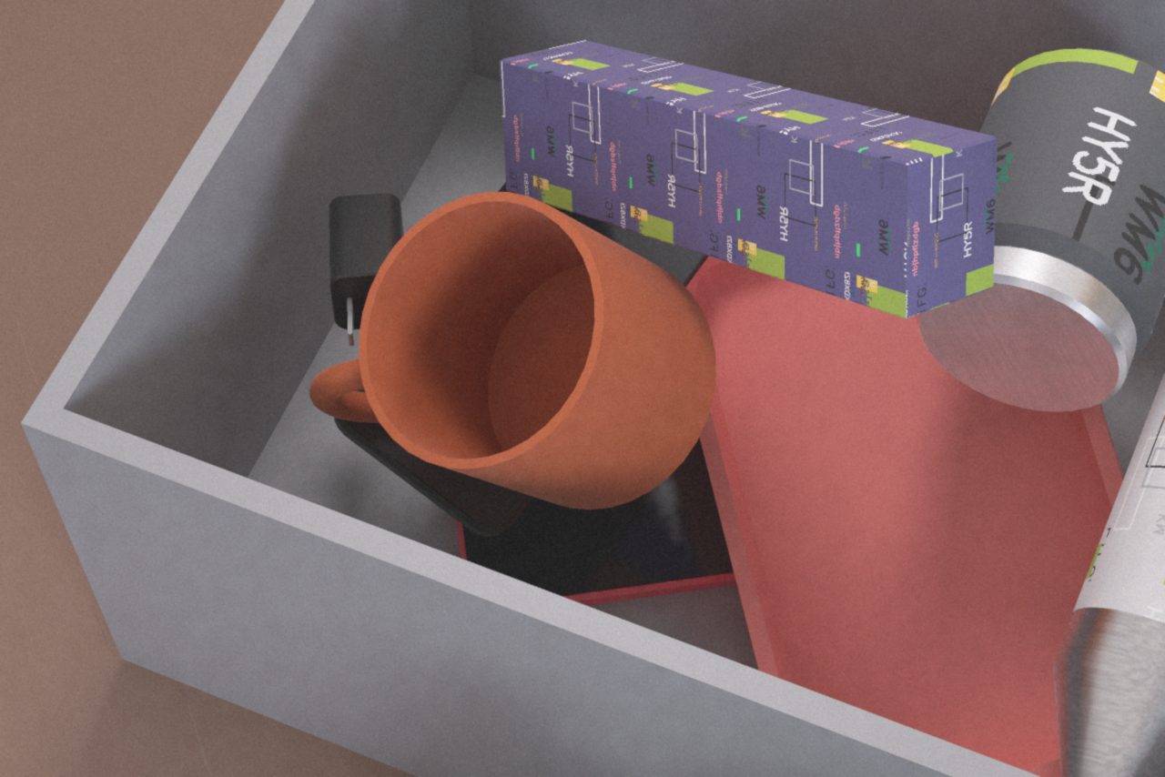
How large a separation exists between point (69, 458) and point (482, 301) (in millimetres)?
149

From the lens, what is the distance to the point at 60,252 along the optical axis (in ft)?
3.062

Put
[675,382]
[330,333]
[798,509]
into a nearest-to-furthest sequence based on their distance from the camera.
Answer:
[675,382]
[798,509]
[330,333]

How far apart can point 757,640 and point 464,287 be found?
16.0cm

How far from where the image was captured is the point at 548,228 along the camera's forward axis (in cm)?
74.1

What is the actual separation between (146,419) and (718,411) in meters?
0.207

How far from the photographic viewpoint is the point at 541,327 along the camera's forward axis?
78.5 cm

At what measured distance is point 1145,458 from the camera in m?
0.739

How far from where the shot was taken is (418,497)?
872mm

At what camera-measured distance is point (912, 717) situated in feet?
2.629

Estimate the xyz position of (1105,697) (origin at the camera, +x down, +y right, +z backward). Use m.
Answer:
(0.094, 0.158, -0.707)

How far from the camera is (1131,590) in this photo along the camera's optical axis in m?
0.714

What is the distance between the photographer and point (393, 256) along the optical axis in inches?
28.64

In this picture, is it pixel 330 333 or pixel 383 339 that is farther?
pixel 330 333

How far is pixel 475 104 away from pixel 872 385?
0.752 ft

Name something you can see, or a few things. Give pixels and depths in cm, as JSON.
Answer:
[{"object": "jar", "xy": [1066, 235], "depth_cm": 71.7}, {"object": "box", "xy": [755, 174], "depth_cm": 70.7}]

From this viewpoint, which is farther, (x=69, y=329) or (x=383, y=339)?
(x=69, y=329)

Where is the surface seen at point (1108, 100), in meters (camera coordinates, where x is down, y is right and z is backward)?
(-0.092, 0.168, -0.744)
